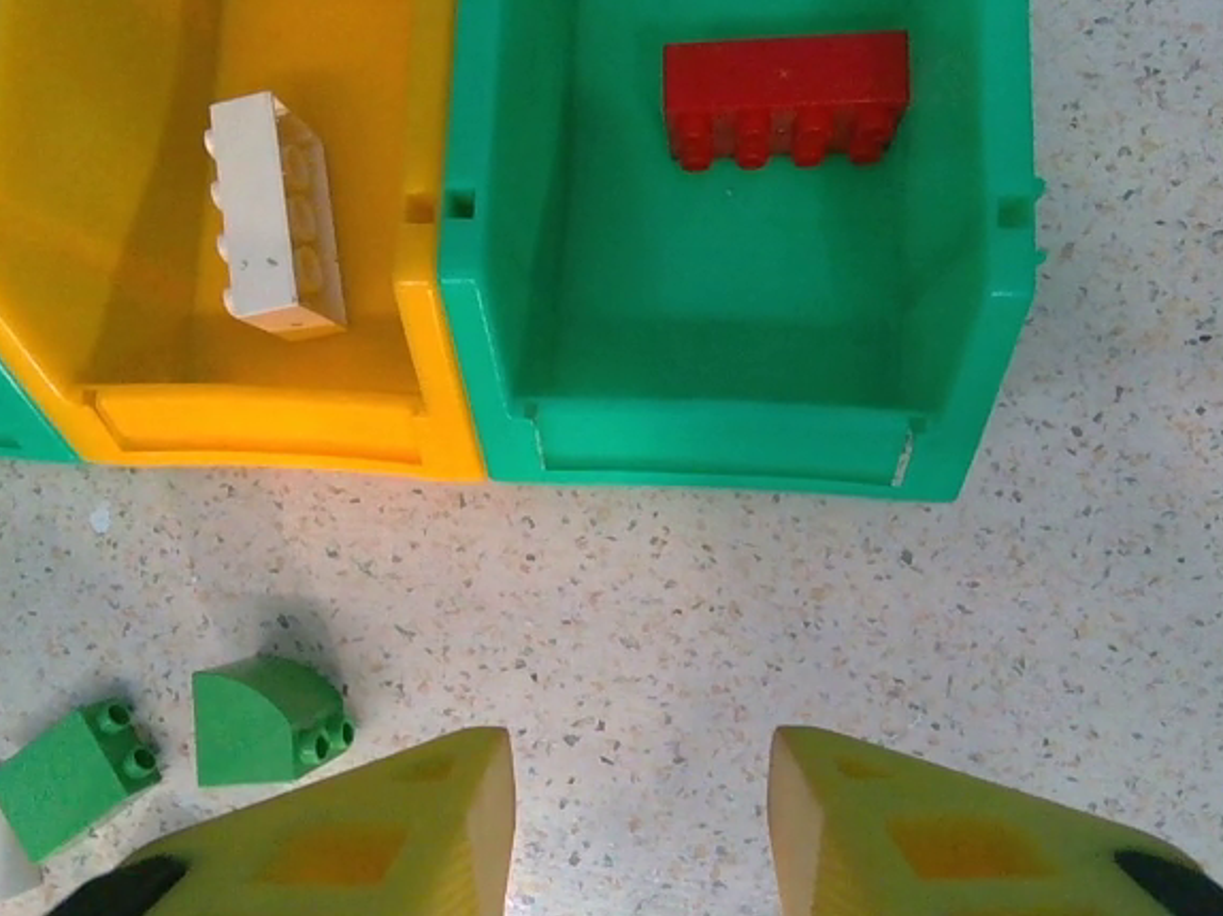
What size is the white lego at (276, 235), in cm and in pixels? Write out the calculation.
Real size ≈ 6.9 cm
Edge pixels: (259, 92), (289, 335)
Size in the image = sqrt((289 - 259)^2 + (335 - 92)^2) = 245 px
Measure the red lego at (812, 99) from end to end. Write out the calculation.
Real size ≈ 6.3 cm
Edge pixels: (663, 107), (910, 95)
Size in the image = sqrt((910 - 663)^2 + (107 - 95)^2) = 247 px
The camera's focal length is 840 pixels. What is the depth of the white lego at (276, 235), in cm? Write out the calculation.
Distance from the camera = focal length * real size / size in the image = 840 * 6.9 / 245 = 23.7 cm
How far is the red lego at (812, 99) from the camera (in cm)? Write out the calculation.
Distance from the camera = focal length * real size / size in the image = 840 * 6.3 / 247 = 21.4 cm
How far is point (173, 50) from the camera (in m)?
0.25
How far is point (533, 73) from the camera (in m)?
0.21
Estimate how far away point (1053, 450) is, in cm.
23.3
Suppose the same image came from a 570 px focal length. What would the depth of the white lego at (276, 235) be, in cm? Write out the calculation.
Distance from the camera = focal length * real size / size in the image = 570 * 6.9 / 245 = 16.1 cm
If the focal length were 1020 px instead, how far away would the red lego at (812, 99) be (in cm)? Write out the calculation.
Distance from the camera = focal length * real size / size in the image = 1020 * 6.3 / 247 = 26.0 cm
